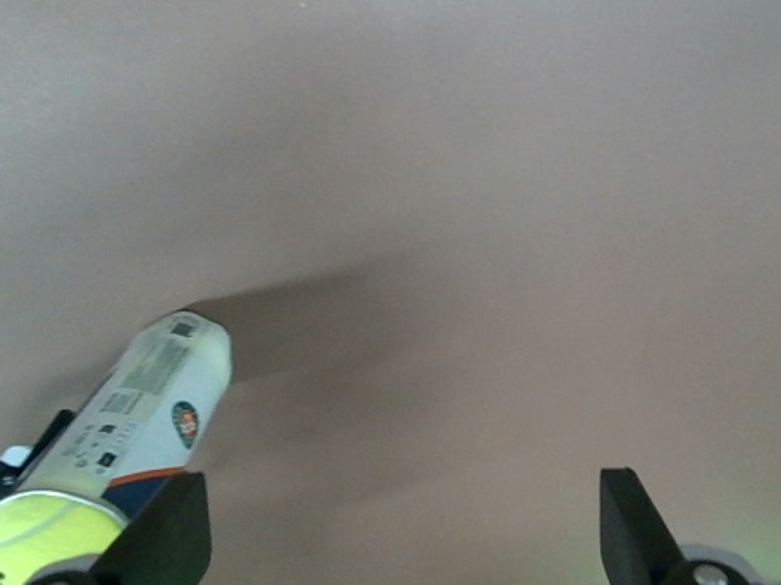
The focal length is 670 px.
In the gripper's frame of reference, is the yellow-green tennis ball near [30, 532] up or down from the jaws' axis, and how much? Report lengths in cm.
Move 9.5 cm down.
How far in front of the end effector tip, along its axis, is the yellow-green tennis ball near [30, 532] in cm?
13.7 cm or so.
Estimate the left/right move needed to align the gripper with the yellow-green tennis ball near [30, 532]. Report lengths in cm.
Around 18.5 cm left.
